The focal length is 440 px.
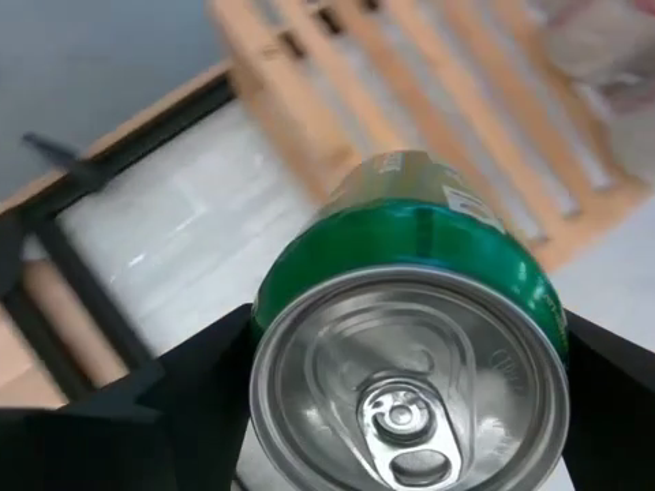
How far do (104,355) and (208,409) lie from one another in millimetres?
358

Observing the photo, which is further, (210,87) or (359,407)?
(210,87)

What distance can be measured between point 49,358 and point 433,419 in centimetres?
39.4

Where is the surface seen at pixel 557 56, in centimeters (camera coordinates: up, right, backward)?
(10.9, 13.2, -25.2)

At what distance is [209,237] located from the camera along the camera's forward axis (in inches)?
15.81

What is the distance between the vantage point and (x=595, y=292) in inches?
16.73

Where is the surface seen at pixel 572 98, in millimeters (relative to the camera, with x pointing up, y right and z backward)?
(87, 146, -260)

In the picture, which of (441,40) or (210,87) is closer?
(441,40)

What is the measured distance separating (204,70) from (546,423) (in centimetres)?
42.1

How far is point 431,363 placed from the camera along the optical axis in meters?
0.077

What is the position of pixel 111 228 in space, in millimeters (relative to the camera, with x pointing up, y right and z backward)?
(15, -193, -396)

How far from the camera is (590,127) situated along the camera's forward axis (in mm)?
260

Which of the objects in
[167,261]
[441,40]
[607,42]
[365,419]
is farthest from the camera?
[167,261]

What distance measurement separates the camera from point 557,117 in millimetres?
262

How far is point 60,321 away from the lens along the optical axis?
0.385 m

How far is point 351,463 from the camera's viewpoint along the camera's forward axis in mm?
82

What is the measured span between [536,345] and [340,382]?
0.114ft

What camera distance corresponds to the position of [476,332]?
0.247 feet

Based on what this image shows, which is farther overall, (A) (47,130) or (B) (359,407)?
(A) (47,130)

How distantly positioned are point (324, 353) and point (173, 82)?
0.408 m

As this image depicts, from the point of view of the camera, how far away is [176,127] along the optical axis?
0.400m

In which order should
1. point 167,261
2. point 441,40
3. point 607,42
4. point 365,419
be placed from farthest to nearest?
1. point 167,261
2. point 441,40
3. point 607,42
4. point 365,419
